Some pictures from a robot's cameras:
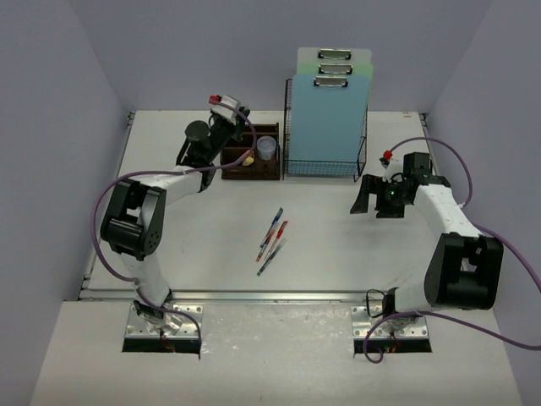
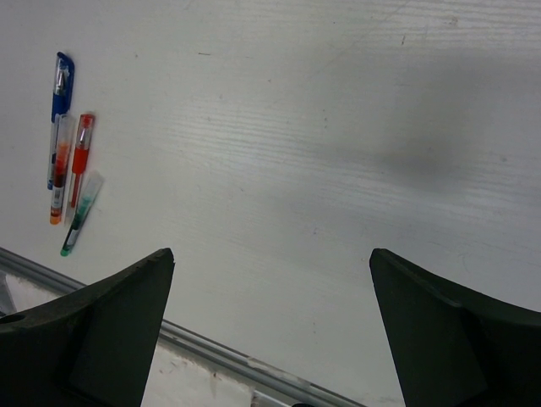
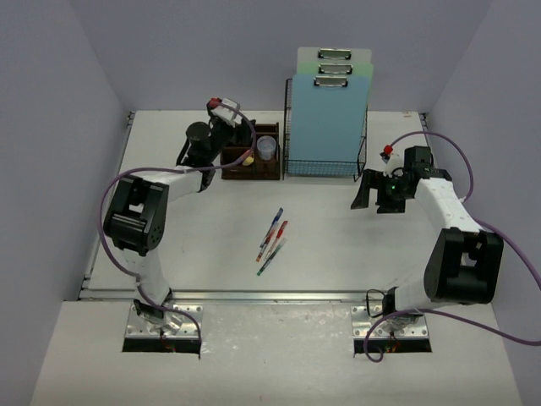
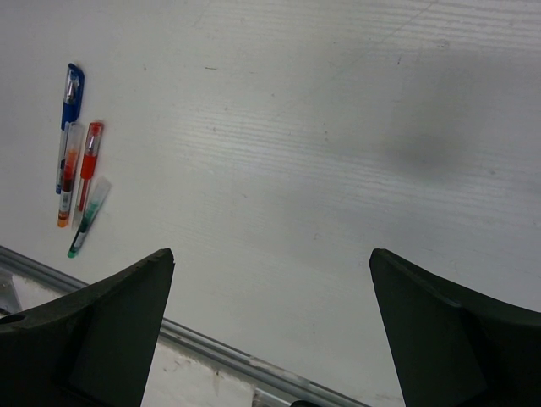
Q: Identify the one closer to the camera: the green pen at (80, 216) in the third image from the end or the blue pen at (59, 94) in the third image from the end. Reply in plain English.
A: Looks like the blue pen.
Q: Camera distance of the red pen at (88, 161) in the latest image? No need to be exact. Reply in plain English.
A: Roughly 322mm from the viewpoint.
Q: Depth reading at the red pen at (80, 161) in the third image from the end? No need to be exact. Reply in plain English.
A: Somewhere near 314mm.
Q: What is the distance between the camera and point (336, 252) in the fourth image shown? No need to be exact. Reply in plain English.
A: About 252mm from the camera.
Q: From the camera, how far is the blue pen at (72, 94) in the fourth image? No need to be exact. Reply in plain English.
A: 298mm or so.
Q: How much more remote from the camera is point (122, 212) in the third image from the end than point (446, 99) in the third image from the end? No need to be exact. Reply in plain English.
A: Depth difference is 148mm.
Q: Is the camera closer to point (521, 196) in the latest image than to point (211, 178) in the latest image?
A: Yes.
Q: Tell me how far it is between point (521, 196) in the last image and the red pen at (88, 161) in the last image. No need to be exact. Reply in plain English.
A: Around 352mm, point to point.
